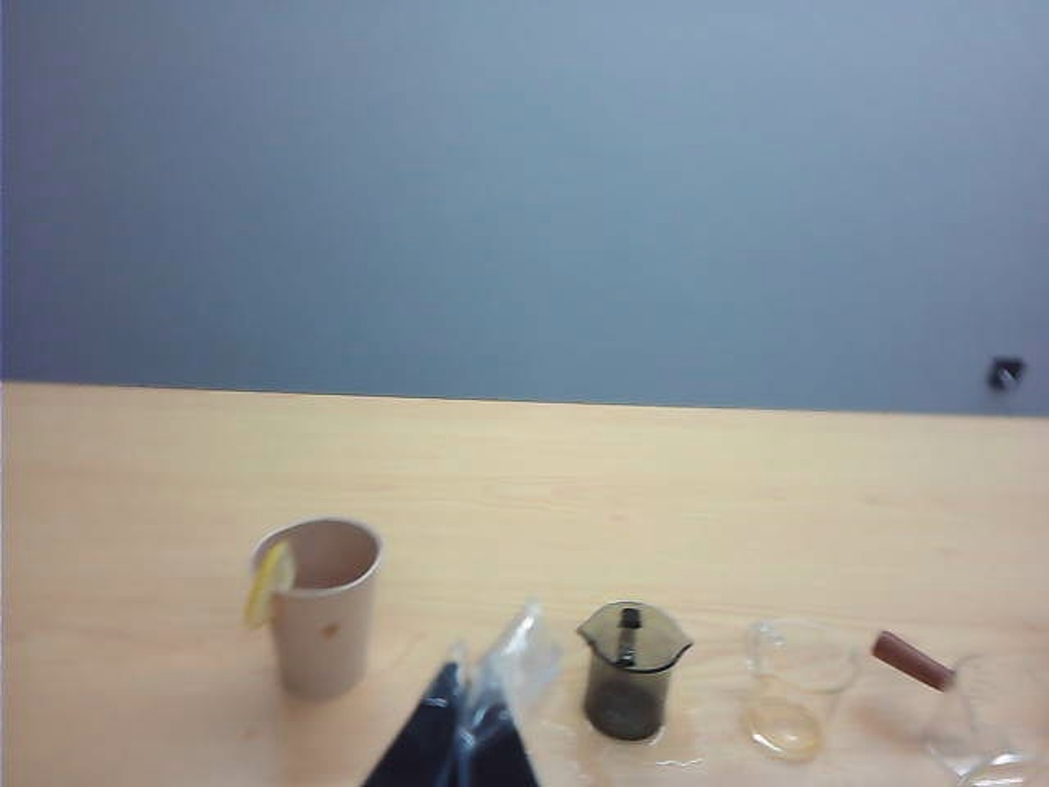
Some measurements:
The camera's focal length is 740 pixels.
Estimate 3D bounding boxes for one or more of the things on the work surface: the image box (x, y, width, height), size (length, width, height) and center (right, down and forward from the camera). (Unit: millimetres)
- clear glass cup: [742, 620, 117, 141], [62, 53, 55], [170, 185, 463] mm

